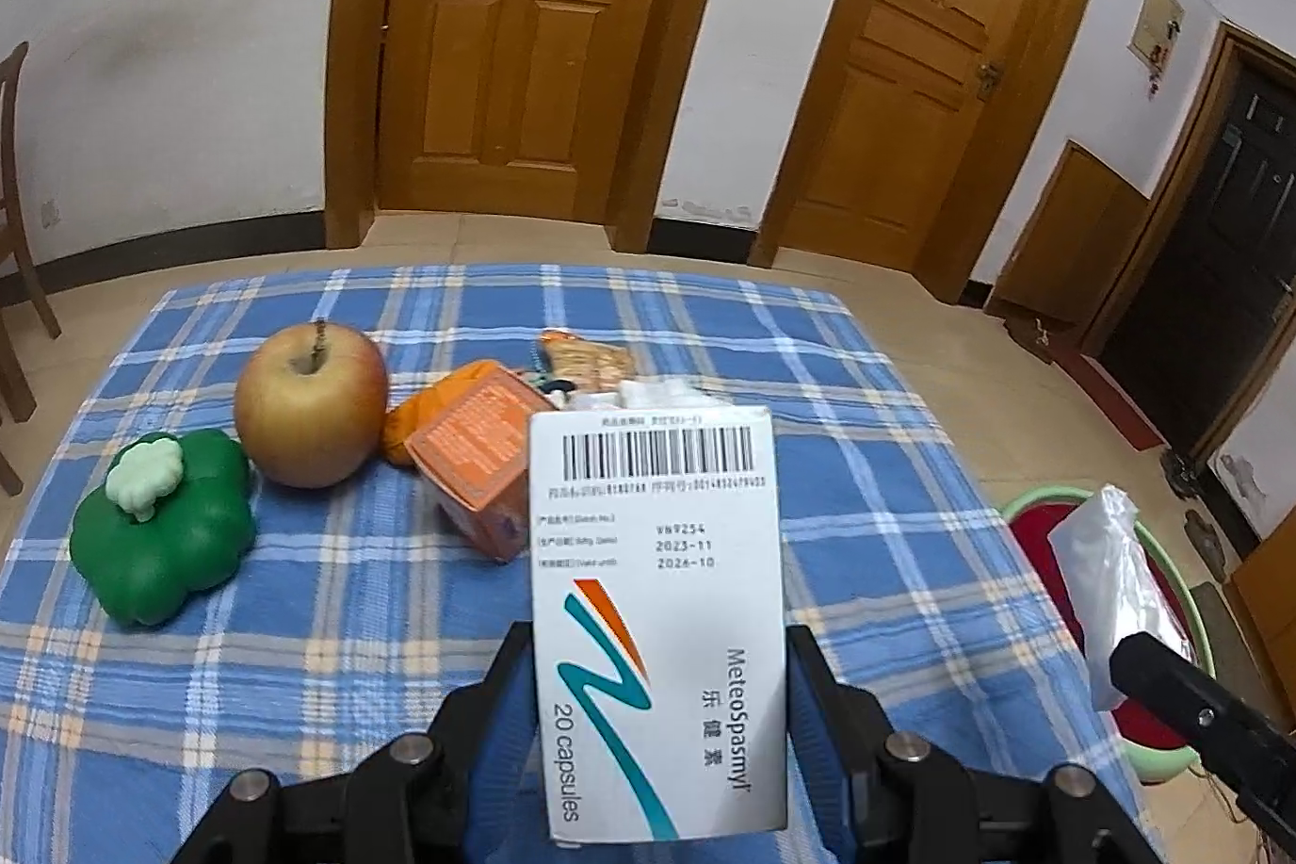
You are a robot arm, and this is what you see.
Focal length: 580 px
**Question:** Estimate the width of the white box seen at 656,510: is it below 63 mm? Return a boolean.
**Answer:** true

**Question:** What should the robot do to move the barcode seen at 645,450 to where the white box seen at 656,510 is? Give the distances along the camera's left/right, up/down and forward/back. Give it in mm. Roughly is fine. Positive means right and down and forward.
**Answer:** [2, 11, -1]

